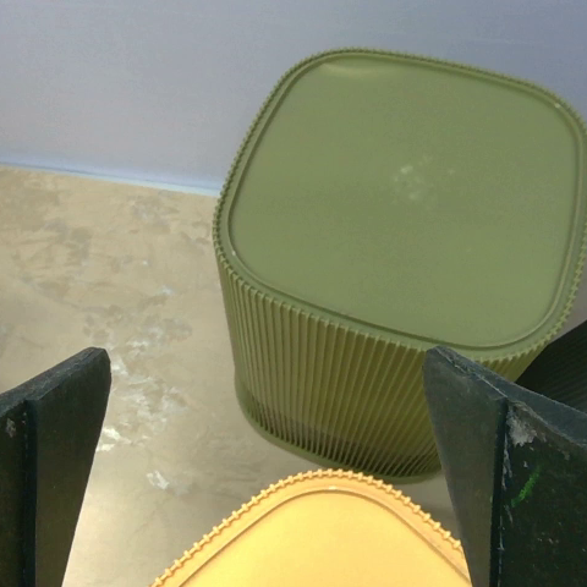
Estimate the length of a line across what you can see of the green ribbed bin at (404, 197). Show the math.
Physical size: about 19.3 cm
Edges: (214, 225), (572, 306)
Size in pixels = sqrt((572 - 214)^2 + (306 - 225)^2) = 367 px
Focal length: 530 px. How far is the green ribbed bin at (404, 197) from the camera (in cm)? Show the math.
Depth = focal length * physical size / size in pixels = 530 * 19.3 / 367 = 27.9 cm
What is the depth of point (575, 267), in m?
0.27
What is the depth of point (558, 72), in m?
0.45
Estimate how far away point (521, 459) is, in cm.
9.2
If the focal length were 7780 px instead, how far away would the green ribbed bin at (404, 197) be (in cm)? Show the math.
Depth = focal length * physical size / size in pixels = 7780 * 19.3 / 367 = 409.1 cm
